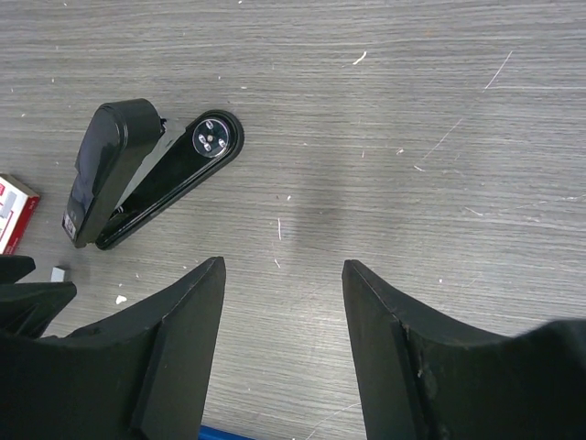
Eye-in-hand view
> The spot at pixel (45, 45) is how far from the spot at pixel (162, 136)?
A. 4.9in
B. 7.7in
B
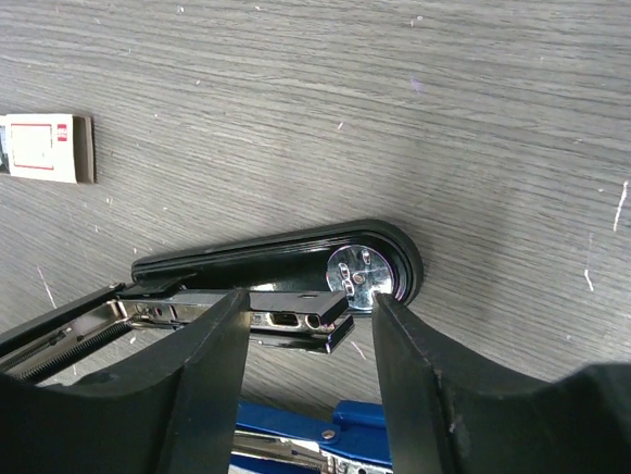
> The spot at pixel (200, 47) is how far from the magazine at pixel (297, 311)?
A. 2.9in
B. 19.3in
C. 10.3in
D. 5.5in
D
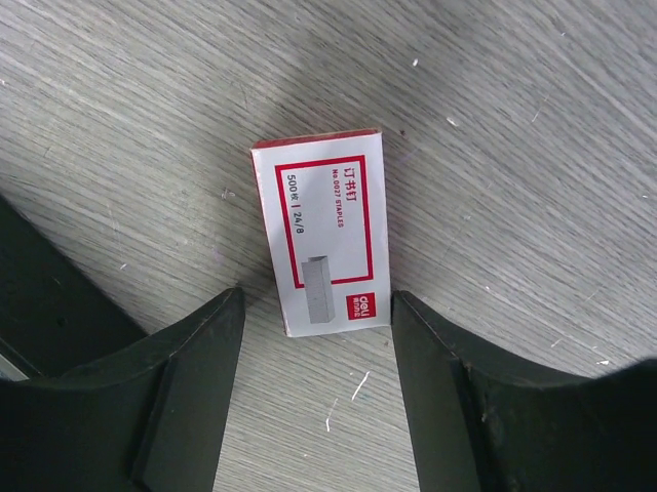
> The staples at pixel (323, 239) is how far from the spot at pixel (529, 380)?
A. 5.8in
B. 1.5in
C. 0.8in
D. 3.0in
D
